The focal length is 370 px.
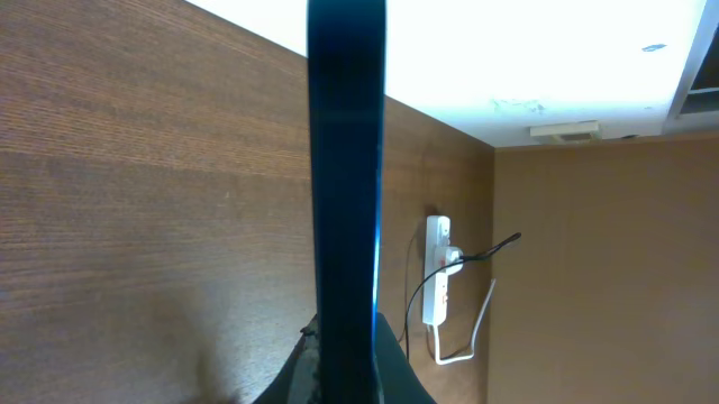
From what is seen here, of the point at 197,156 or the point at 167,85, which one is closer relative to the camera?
the point at 167,85

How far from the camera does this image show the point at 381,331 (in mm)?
80

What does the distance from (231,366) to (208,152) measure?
215 mm

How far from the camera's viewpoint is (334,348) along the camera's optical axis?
61mm

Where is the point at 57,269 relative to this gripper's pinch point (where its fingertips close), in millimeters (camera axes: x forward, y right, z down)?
(159, -212, 14)

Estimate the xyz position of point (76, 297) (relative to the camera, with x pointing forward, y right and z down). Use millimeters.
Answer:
(263, -207, 70)

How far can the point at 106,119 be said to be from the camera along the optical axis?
277mm

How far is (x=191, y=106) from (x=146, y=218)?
107 millimetres

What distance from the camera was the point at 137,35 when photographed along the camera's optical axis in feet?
0.961

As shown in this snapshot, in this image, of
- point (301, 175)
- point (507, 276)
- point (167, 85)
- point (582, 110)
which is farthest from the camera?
point (507, 276)

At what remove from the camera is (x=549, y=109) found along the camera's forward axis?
620 millimetres

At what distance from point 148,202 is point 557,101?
1.916 feet

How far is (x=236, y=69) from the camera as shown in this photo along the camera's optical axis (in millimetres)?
366

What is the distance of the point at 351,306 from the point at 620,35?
1.436 feet

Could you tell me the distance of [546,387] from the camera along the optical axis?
0.925 m

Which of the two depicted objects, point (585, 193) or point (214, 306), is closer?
point (214, 306)

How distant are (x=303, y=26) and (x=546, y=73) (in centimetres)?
31.3

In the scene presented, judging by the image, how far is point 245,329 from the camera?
378 millimetres

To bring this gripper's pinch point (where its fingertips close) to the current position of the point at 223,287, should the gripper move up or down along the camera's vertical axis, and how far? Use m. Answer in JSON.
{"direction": "down", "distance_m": 0.050}

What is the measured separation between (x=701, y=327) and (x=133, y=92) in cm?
104.9

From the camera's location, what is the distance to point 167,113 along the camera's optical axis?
313 millimetres

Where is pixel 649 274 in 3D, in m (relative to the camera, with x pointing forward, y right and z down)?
(0.804, 0.645, 0.160)

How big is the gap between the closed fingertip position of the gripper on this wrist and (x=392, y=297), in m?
0.527

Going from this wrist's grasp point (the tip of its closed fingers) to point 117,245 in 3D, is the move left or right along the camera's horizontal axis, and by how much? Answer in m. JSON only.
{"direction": "left", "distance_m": 0.190}

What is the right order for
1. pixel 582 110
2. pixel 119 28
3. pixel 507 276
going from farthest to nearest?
pixel 507 276 > pixel 582 110 > pixel 119 28

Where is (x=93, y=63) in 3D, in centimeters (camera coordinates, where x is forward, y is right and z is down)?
(27.0, -19.9, -10.4)

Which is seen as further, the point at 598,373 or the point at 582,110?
the point at 598,373
